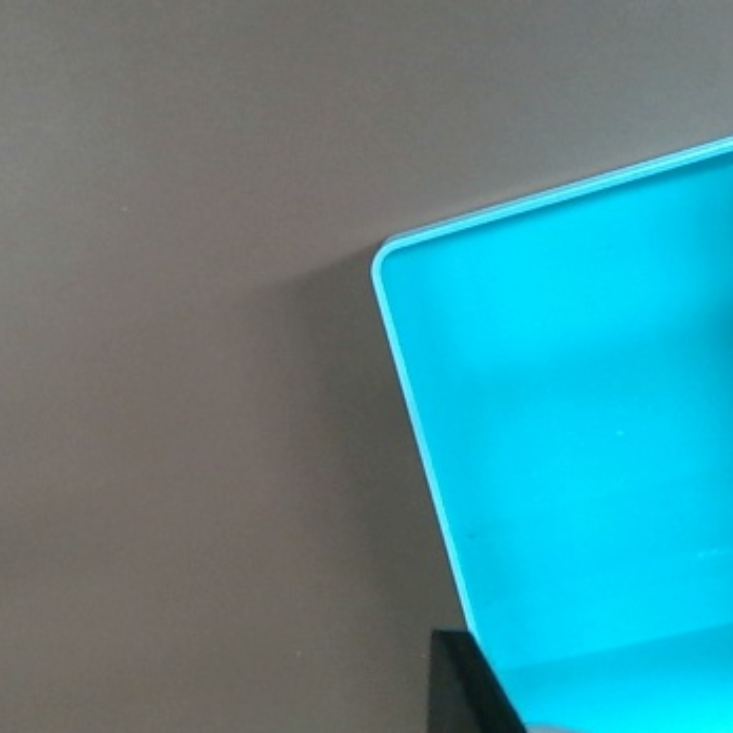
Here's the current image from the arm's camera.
How far should the end effector advance along its axis to be level with the turquoise bin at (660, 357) (centimetres)? Answer in a sentence.
Answer: That'd be 32.0cm.
To line the tool tip up with the turquoise bin, do you move up or down in the image? Answer in a sentence.
Answer: Camera frame says up.
Which direction, left or right, aligns the end effector with the turquoise bin? Answer in a sentence.
Answer: I'm going with right.
